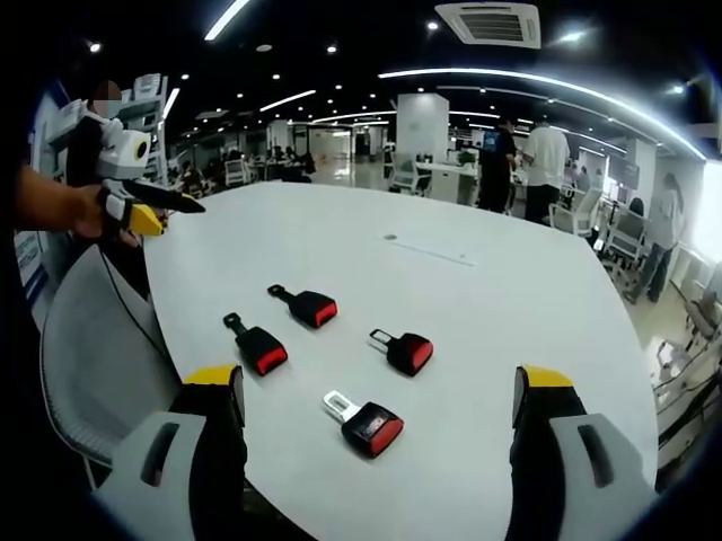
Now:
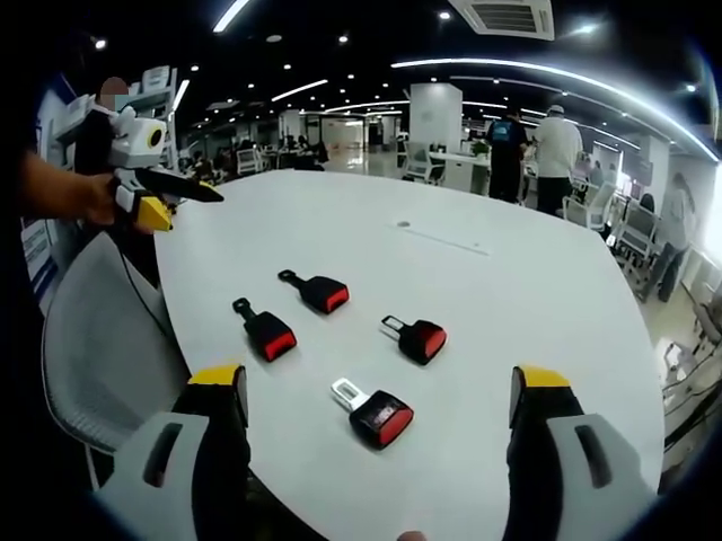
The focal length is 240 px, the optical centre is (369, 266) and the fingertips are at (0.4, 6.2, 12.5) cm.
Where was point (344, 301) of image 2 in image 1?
[333, 315]
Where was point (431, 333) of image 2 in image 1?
[418, 345]
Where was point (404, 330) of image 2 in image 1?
[392, 343]
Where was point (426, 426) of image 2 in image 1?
[416, 436]
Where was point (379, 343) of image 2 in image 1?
[368, 356]
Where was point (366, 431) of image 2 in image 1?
[357, 441]
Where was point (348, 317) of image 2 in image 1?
[336, 331]
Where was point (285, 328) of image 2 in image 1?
[276, 343]
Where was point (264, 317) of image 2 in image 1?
[255, 332]
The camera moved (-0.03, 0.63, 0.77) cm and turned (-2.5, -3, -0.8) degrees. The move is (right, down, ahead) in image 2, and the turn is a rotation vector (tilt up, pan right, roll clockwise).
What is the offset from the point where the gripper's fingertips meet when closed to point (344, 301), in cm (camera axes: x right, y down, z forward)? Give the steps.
In image 1: (333, 315)
Lens distortion: small
Corrected for the turn = (333, 315) rotated by (2.5, 3, 0.8) degrees = (345, 303)
Parallax in y = 303 - 301 = 2 px, too small to triangulate
Estimated depth ~ 37.6 cm
Right of the camera = (x - centre x) * depth / focal length = (344 - 369) * 37.6 / 240 = -3.9 cm
Down from the camera = (y - centre y) * depth / focal length = (301 - 266) * 37.6 / 240 = 5.5 cm
Offset = (right, down, depth) - fingertips = (-3.9, 5.5, 37.6) - (0.4, 6.2, 12.5) = (-4.3, -0.7, 25.1) cm
If I closed now, would that point be between the fingertips? no
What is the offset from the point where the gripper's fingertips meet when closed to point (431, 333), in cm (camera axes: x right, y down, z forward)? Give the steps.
In image 1: (418, 345)
Lens distortion: small
Corrected for the turn = (418, 345) rotated by (2.5, 3, 0.8) degrees = (429, 335)
Parallax in x = 429 - 431 = -2 px, too small to triangulate
Estimated depth ~ 28.4 cm
Right of the camera ~ 7.8 cm
Down from the camera ~ 8.4 cm
Offset = (right, down, depth) - fingertips = (7.8, 8.4, 28.4) - (0.4, 6.2, 12.5) = (7.4, 2.2, 15.9) cm
If I closed now, would that point be between the fingertips? no
